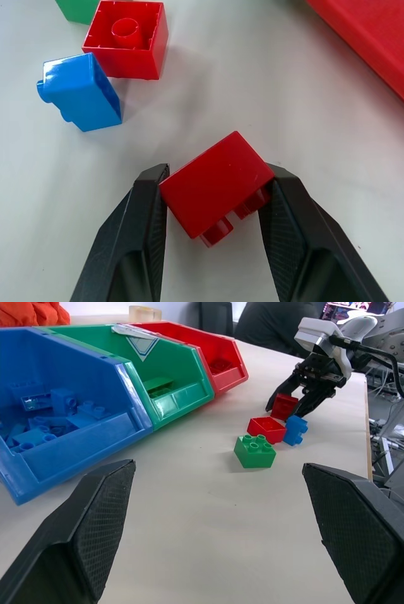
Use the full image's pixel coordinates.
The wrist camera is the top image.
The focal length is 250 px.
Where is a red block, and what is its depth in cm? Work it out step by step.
Location: (217, 178)
Opposite edges: (178, 220), (261, 158)
Span in pixels = sqrt((261 - 178)^2 + (220 - 158)^2) = 104 px
Real span: about 3.2 cm
Distance from the camera = focal length * real span / span in pixels = 250 * 3.2 / 104 = 7.7 cm
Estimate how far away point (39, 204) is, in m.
0.107
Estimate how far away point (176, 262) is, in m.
0.088
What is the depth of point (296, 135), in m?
0.114
